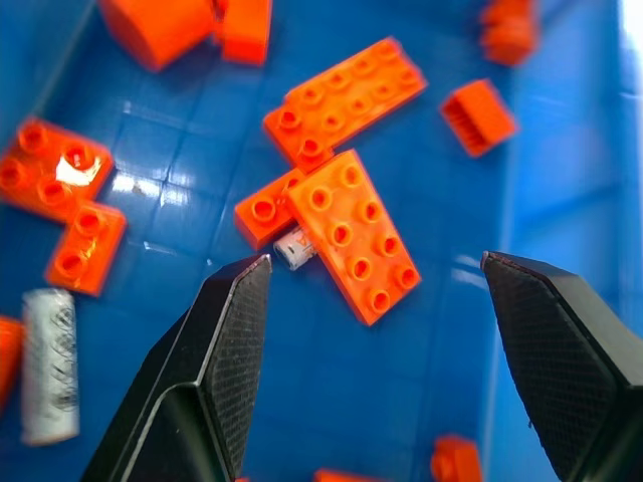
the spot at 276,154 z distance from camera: 6.5 inches
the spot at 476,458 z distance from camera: 5.6 inches
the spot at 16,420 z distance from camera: 4.7 inches
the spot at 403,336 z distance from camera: 6.2 inches
